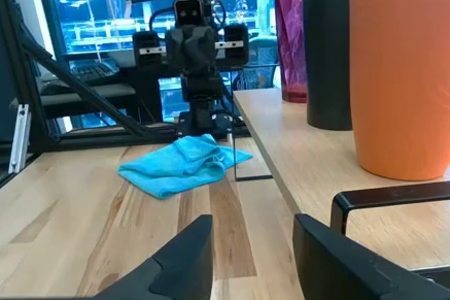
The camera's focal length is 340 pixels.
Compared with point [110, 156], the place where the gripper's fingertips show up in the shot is lower.
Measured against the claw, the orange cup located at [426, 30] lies right.
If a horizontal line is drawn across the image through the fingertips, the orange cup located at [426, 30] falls above it.
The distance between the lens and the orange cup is 157 millimeters.
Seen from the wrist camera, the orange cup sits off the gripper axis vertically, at 63 millimeters up.
